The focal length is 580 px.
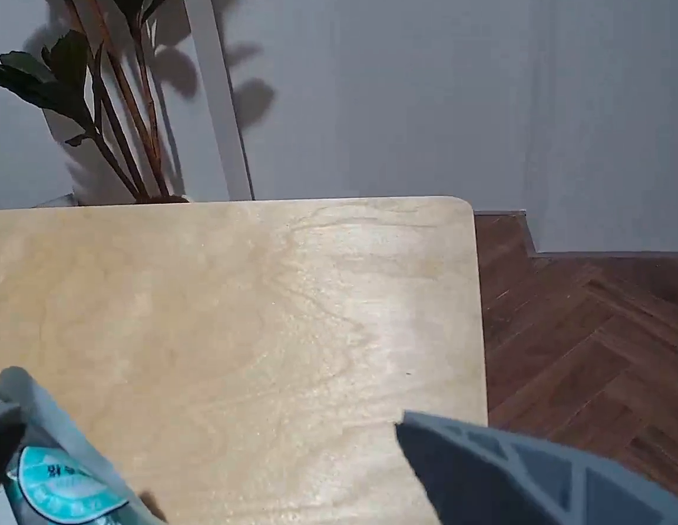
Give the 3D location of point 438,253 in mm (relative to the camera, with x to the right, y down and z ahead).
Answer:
(61, -5, 358)

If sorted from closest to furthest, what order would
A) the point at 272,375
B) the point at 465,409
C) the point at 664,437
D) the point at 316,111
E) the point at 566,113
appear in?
the point at 465,409 → the point at 272,375 → the point at 664,437 → the point at 566,113 → the point at 316,111

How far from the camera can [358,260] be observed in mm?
361

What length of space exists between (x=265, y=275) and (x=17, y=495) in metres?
0.216

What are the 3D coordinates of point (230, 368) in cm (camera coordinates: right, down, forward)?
(-5.5, 5.6, 29.9)

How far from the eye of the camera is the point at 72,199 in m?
1.632

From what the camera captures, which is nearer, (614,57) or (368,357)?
(368,357)

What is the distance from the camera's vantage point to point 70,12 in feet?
3.796

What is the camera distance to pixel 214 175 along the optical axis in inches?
60.58

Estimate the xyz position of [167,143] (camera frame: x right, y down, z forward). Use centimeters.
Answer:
(-44.4, -32.2, 148.7)

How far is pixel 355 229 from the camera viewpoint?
387mm

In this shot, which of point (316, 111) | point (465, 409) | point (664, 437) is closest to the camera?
point (465, 409)

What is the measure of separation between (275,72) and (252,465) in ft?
4.700

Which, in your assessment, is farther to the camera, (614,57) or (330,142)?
(330,142)

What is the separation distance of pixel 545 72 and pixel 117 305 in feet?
4.191

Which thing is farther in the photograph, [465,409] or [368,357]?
[368,357]

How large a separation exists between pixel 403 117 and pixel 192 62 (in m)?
0.586

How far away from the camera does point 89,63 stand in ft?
3.950

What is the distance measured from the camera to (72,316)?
0.342 m

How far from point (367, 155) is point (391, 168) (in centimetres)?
7.8

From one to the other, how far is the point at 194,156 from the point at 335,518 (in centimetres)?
138.9

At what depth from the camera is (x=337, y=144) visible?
65.24 inches

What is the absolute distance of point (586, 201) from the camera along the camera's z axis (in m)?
1.465
